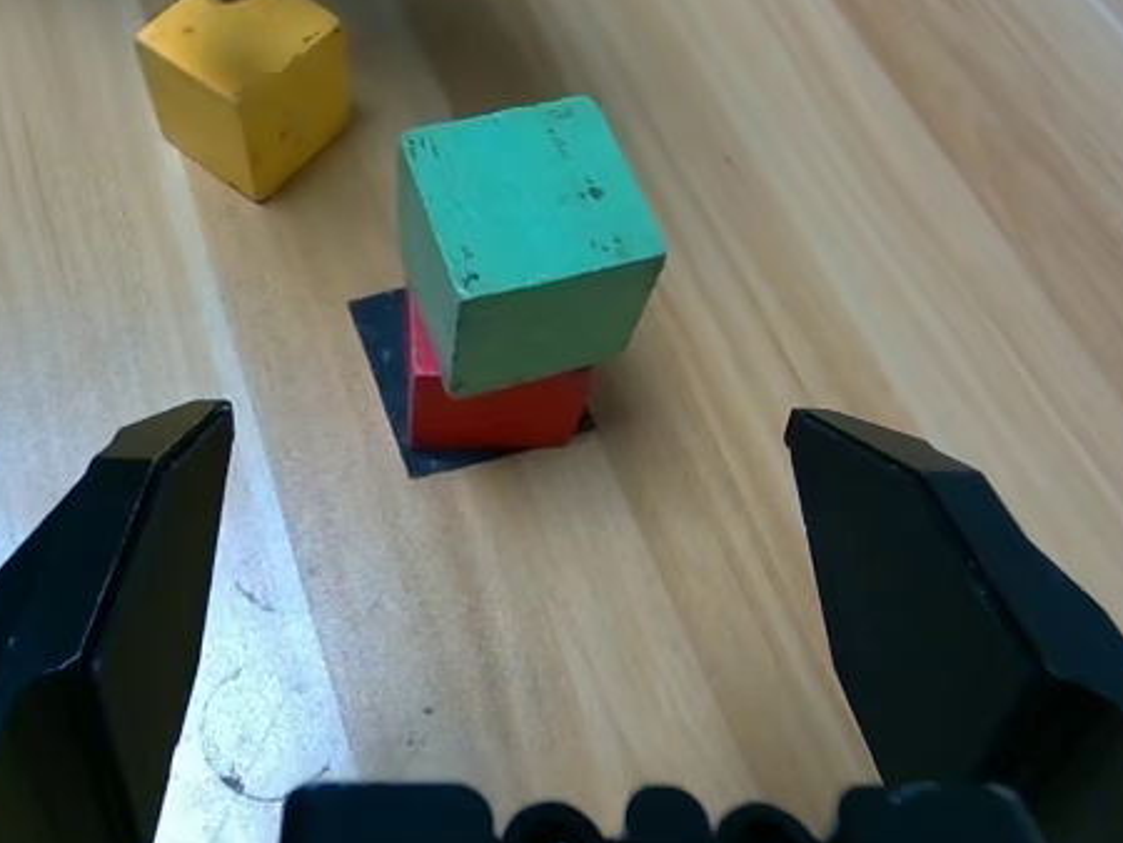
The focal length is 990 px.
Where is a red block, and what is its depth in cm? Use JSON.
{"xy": [527, 415], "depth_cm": 23.9}
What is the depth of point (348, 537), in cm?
24.2
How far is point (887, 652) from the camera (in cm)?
10.2
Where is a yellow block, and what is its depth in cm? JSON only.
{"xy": [245, 73], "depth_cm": 25.8}
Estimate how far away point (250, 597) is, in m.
0.234
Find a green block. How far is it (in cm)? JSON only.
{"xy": [527, 228], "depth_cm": 19.0}
